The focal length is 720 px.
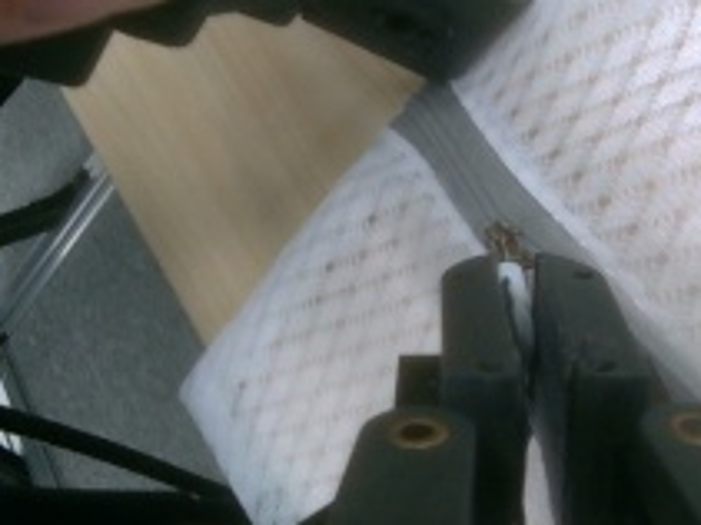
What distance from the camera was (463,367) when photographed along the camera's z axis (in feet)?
0.247

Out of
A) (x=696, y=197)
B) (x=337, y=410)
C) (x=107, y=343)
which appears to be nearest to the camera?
(x=696, y=197)

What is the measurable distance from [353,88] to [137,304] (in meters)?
1.051

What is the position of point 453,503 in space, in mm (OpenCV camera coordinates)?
(9, 20, 60)

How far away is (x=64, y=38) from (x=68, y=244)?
1.243 metres

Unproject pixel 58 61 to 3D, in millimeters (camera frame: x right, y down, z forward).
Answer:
(-44, -31, 118)

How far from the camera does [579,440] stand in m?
0.072

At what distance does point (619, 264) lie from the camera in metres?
0.129

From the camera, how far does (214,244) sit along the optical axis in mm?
192

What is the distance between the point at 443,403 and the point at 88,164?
1.280 metres

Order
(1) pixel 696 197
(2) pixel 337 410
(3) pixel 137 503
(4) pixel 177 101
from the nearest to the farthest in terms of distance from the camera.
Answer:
(1) pixel 696 197
(2) pixel 337 410
(4) pixel 177 101
(3) pixel 137 503

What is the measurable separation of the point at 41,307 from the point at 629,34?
1309mm

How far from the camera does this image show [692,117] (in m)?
0.124

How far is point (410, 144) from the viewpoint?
0.501 ft

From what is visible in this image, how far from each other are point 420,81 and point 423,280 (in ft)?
0.151

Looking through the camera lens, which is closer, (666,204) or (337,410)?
(666,204)

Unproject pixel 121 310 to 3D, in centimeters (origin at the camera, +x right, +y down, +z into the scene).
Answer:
(-35.1, 7.5, 118.7)

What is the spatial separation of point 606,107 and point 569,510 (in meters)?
0.085

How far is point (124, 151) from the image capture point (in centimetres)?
21.8

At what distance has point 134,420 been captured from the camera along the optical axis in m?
1.145

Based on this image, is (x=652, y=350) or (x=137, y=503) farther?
(x=137, y=503)

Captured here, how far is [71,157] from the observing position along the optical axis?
51.06 inches
